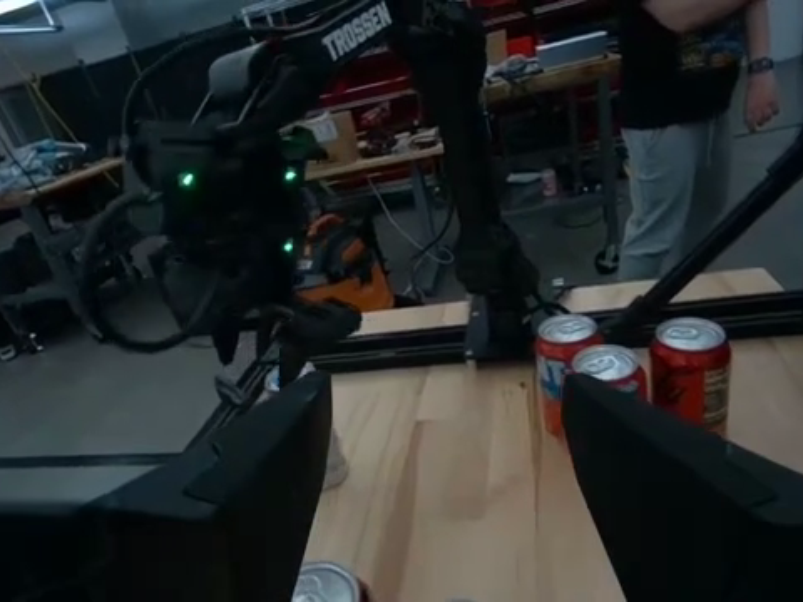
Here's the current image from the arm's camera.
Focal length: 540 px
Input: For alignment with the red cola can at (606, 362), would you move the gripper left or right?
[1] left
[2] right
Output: [2]
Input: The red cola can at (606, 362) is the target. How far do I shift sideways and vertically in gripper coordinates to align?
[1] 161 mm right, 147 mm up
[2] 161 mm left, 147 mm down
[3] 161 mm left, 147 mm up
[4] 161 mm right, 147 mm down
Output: [4]
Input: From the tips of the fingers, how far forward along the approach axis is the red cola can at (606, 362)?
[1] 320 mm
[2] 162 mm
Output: [1]
